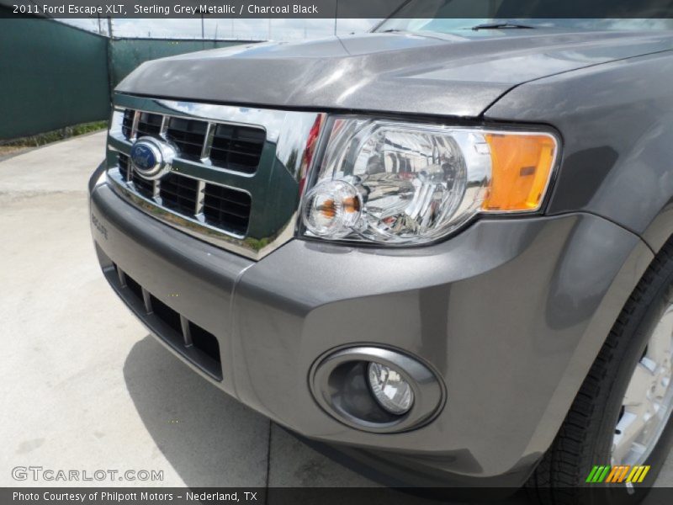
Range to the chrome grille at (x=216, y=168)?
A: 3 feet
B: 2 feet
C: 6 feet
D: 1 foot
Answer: C
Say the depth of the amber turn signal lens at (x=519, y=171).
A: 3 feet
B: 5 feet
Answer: B
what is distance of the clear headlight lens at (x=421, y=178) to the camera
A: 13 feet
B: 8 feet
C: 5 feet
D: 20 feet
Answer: C
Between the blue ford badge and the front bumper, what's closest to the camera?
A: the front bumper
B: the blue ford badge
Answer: A
